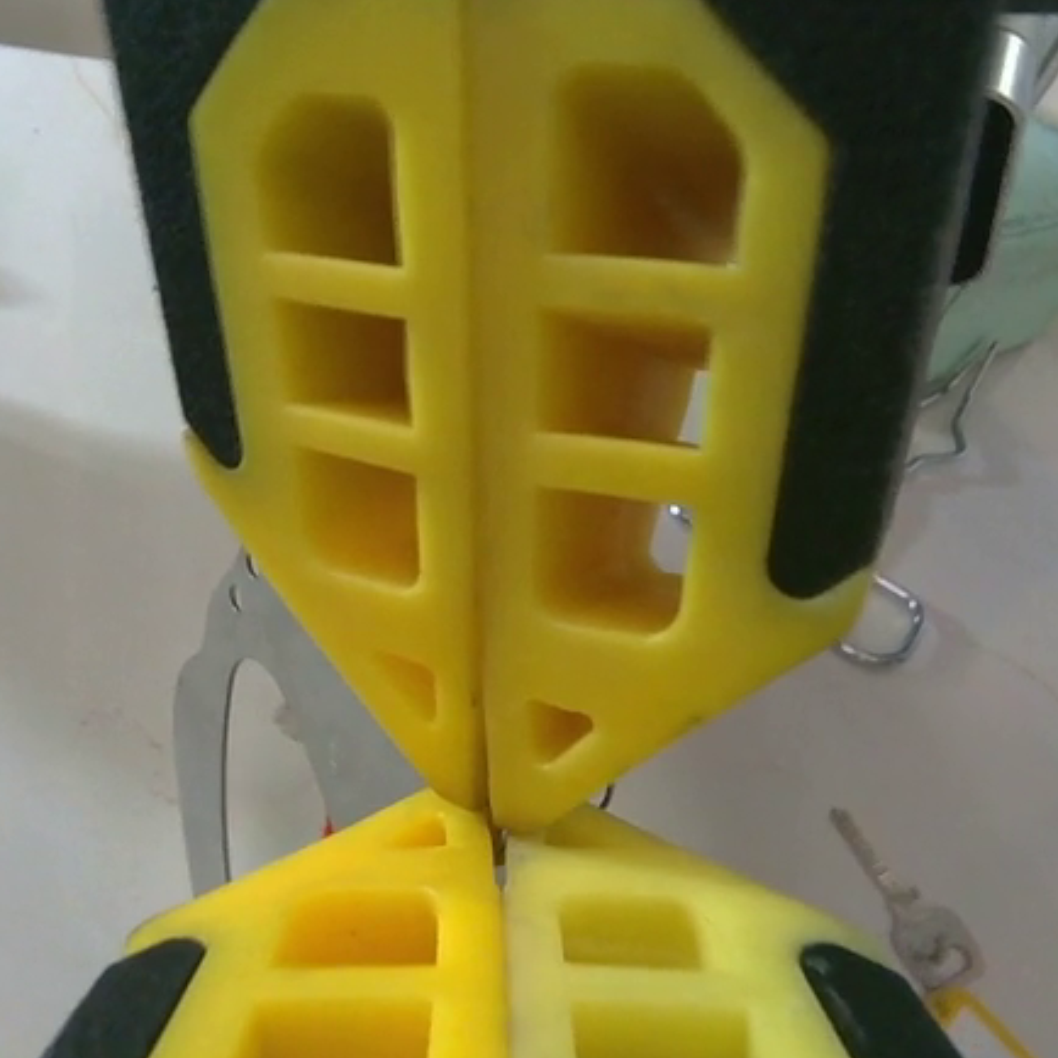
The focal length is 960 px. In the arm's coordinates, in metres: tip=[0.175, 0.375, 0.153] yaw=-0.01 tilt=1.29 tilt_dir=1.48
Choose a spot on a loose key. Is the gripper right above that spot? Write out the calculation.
Loose key: pixel (895, 898)
Spot straight below the gripper: (501, 837)
Gap right in the picture ≈ 0.156 m
Gap up in the picture ≈ 0.073 m (as if seen from straight overhead; perspective puts the point's pixel below the landing spot)
Picture right, in the arm's axes = (cos(yaw), sin(yaw)) = (cos(-0.01), sin(-0.01)) = (1.000, -0.010)
Picture up, in the arm's axes = (-sin(yaw), cos(yaw)) = (0.010, 1.000)
Move = gap right · picture right + gap up · picture up = 0.156 · (1.000, -0.010) + 0.073 · (0.010, 1.000) = (0.157, 0.071) m
New position = tip + move = (0.175, 0.375) + (0.157, 0.071) = (0.332, 0.446) m
Length of the move = √(0.157² + 0.071²) = 0.172 m
Lined up (within 0.02 m)? 0.172 ≥ 0.02, so no
